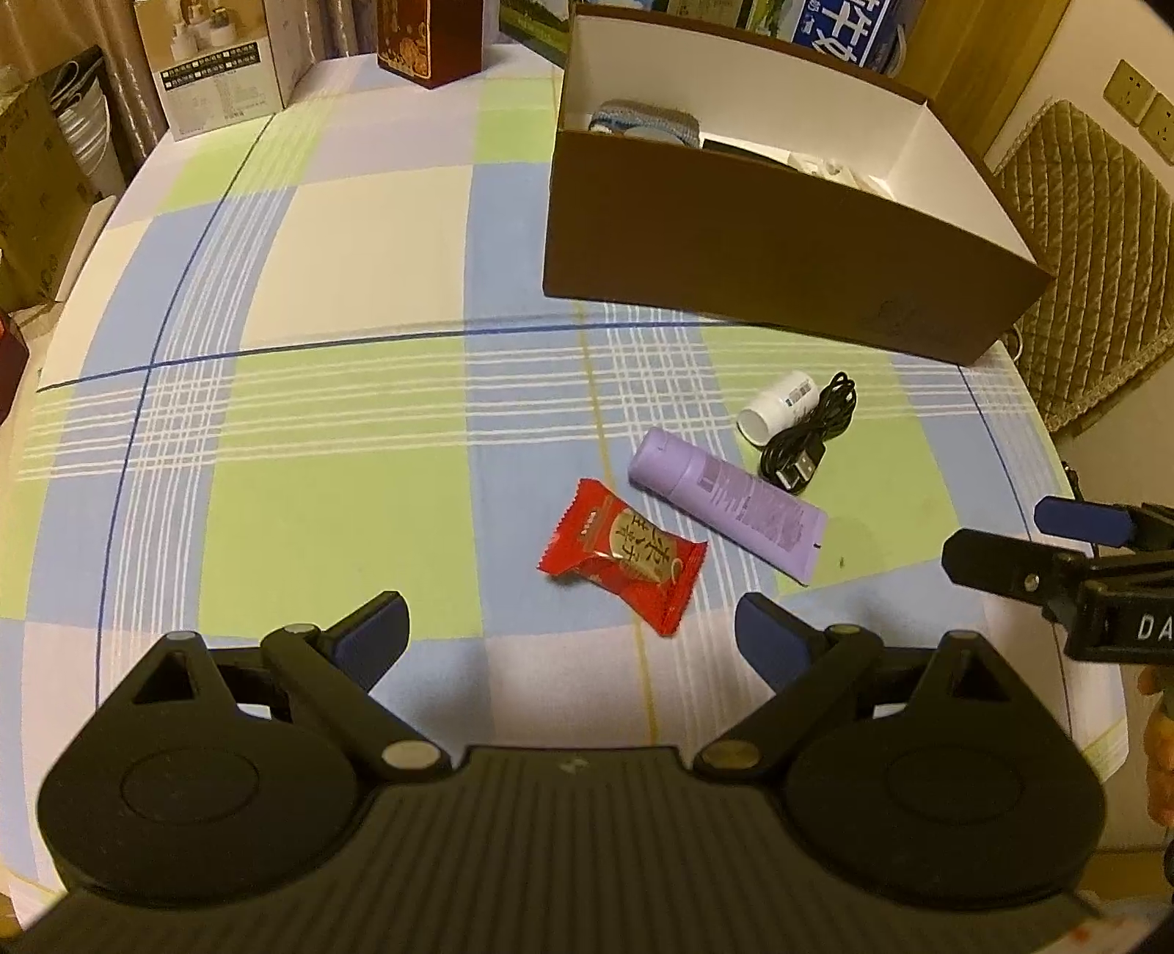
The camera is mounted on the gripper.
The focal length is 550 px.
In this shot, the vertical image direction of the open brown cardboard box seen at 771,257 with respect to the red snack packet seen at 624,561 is up.
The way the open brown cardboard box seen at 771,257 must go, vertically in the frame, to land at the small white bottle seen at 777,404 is down.
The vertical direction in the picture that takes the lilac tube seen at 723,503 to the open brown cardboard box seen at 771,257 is up.
